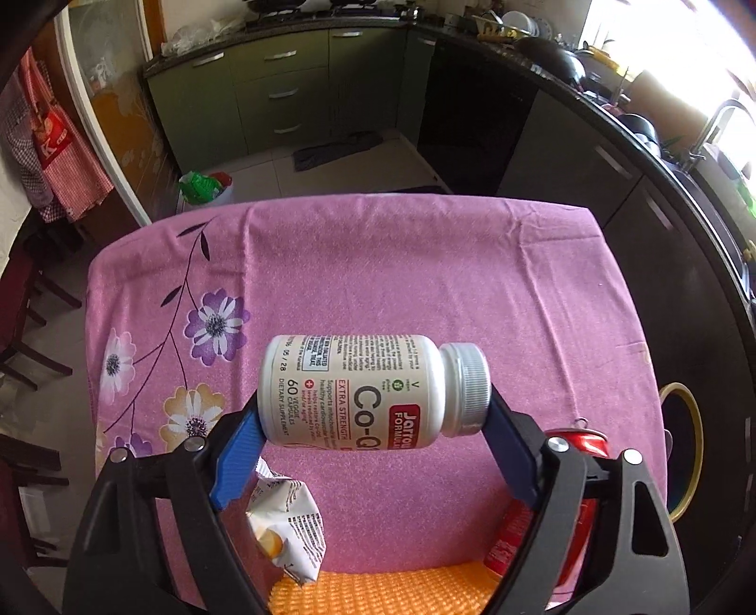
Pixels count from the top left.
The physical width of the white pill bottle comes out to 4.3 centimetres.
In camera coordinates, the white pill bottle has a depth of 9.3 centimetres.
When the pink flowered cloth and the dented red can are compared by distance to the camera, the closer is the dented red can.
